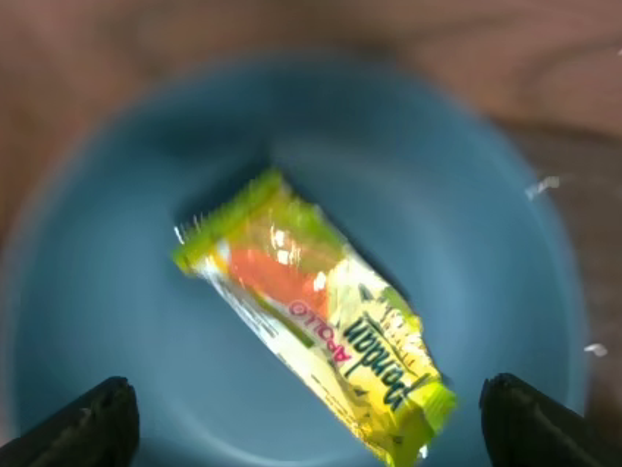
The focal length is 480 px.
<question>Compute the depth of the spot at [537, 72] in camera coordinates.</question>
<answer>about 0.245 m</answer>
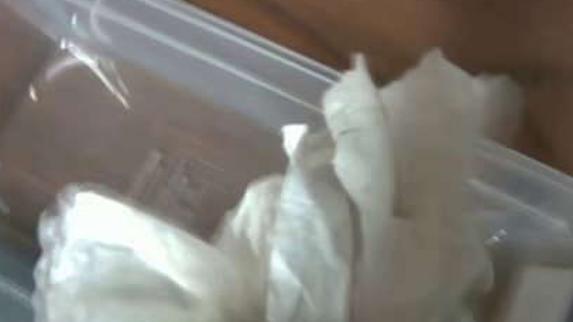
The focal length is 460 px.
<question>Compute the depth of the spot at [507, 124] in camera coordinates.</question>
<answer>about 0.254 m</answer>
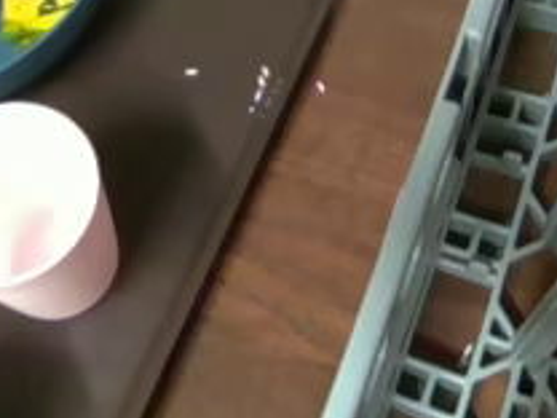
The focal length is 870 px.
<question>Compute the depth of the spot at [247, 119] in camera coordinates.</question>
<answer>about 0.427 m</answer>
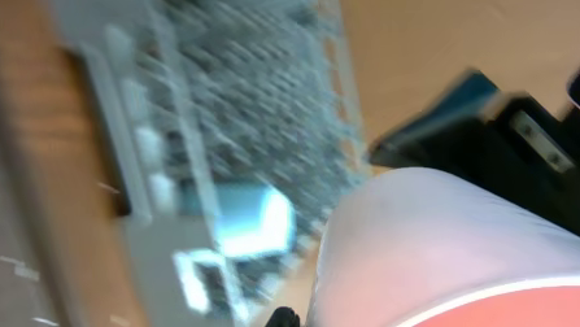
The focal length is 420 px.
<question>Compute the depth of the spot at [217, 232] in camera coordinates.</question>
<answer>about 0.360 m</answer>
